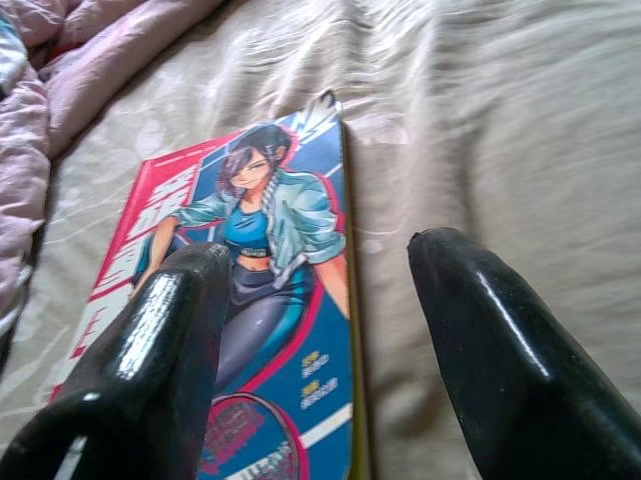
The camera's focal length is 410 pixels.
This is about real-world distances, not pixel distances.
Can you estimate how far the point at (495, 244) is from the point at (587, 277)? No need to be exact. Don't use digits. -> three centimetres
Please report the distance between the lens and the point at (92, 251). No need to be exact. Don't use digits. -> twenty-six centimetres
For my depth test, please say which of the point at (461, 115) and the point at (589, 279) is the farther object. -> the point at (461, 115)
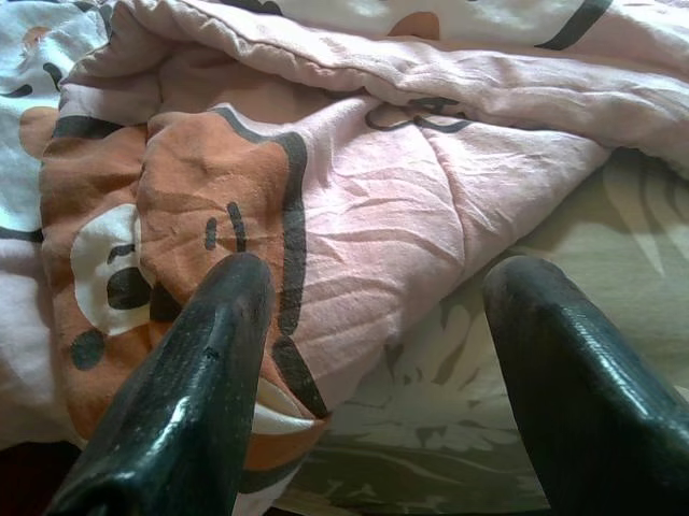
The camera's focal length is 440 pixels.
Can you estimate how far the point at (409, 337) is from the point at (194, 61)? No need to be exact. Don't use digits. -> seventeen centimetres
Please report the distance between the lens and the point at (46, 431). No need to be exact. Don't use digits. -> eighteen centimetres
For my depth test, please say which of the point at (258, 152) and the point at (623, 152) is the farther object. -> the point at (623, 152)
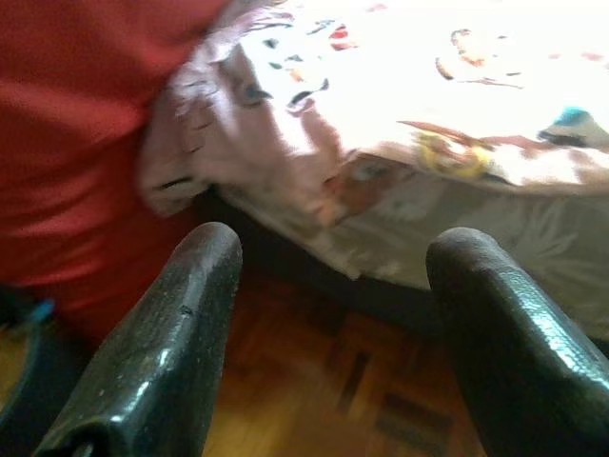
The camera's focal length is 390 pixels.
Can you estimate how far the point at (282, 311) is from the point at (266, 296)? No need to be exact. Don't use digits. -> five centimetres
Please report the distance between the lens and the point at (107, 102). No need to be exact. Don't use digits. -> forty-nine centimetres
For my depth test, please say which of the point at (91, 194) and the point at (474, 235) is the farther object. -> the point at (91, 194)
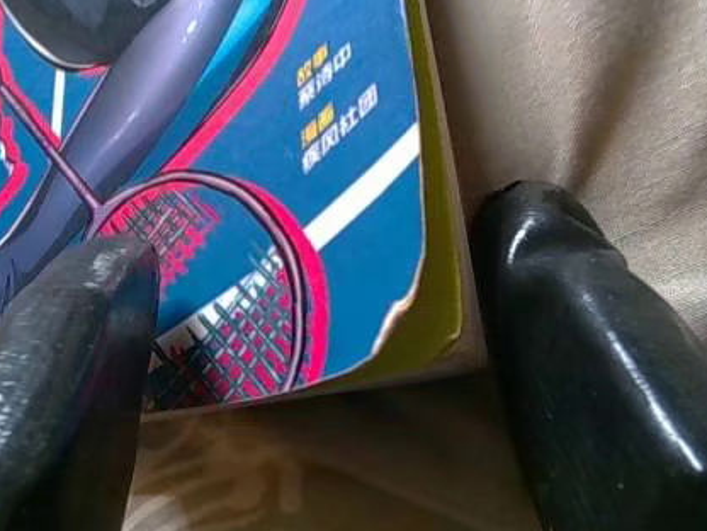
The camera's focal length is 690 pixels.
Can you estimate how far the point at (624, 308) is from the point at (558, 154)? No need to be exact. Don't use digits. -> three centimetres
Please report the distance between the lens and the point at (70, 290). No need to be exact. Don't use digits. -> eight centimetres
